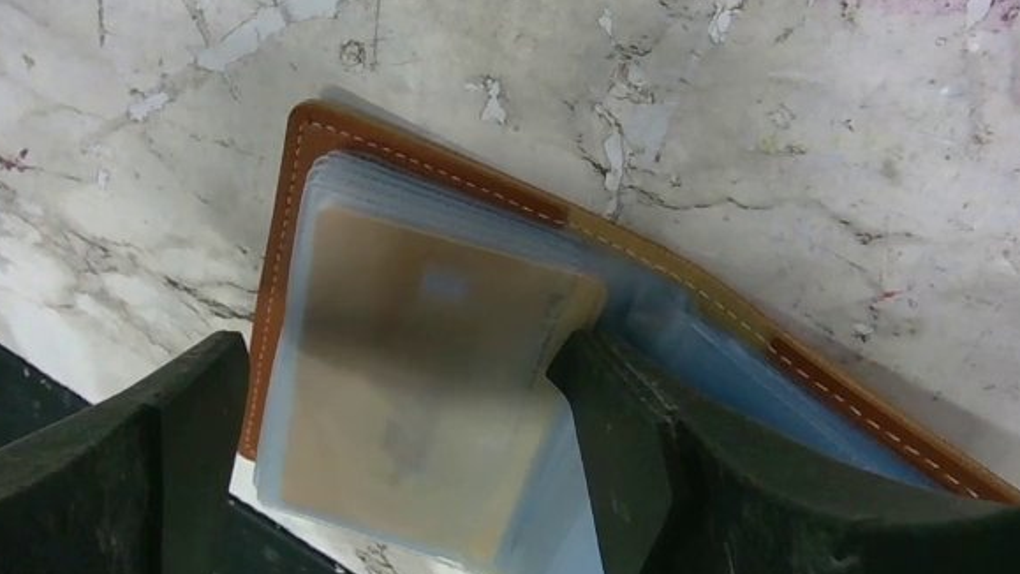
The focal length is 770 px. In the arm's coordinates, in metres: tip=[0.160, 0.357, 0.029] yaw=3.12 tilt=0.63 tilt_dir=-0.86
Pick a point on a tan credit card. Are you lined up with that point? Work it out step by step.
Tan credit card: at (443, 317)
Where the gripper would land, going straight down: (414, 342)
Gap right in the image ≈ 0.006 m
Gap up in the image ≈ 0.006 m
Image right, in the arm's axes = (cos(yaw), sin(yaw)) = (cos(3.12), sin(3.12)) = (-1.000, 0.022)
Image up, in the arm's axes = (-sin(yaw), cos(yaw)) = (-0.022, -1.000)
Move = gap right * image right + gap up * image up = 0.006 * (-1.000, 0.022) + 0.006 * (-0.022, -1.000) = (-0.006, -0.006) m
New position = tip + move = (0.160, 0.357) + (-0.006, -0.006) = (0.154, 0.351) m
Distance to move = sqrt((-0.006)^2 + (-0.006)^2) = 0.008 m
Lined up (within 0.02 m)? 0.008 < 0.02, so yes
